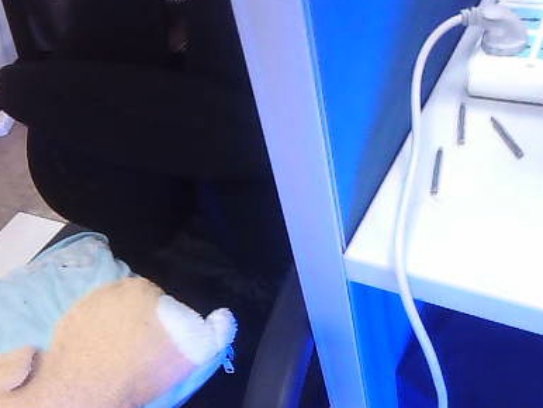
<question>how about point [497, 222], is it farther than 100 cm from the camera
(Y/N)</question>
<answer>N</answer>
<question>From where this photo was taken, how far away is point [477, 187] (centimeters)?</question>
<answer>Approximately 46.5 cm.</answer>
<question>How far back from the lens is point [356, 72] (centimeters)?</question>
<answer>Maybe 39.0 cm.</answer>
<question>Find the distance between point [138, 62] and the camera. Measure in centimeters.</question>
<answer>I'd say 73.0 cm.</answer>
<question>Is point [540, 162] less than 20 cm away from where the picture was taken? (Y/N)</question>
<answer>N</answer>
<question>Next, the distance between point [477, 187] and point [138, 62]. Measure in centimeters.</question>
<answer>42.5 cm or so.</answer>
